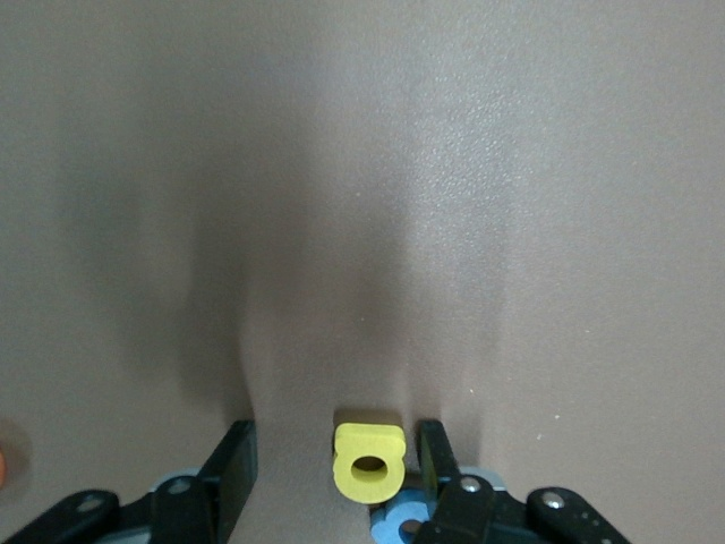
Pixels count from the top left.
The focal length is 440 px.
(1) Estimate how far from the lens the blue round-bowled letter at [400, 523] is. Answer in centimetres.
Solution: 15cm
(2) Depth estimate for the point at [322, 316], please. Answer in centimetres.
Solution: 15cm
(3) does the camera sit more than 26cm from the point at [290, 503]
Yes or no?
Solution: no
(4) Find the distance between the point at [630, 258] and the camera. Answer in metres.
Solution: 0.15m
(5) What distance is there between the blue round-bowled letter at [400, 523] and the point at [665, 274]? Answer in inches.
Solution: 5in
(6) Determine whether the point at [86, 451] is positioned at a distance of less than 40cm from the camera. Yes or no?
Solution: yes
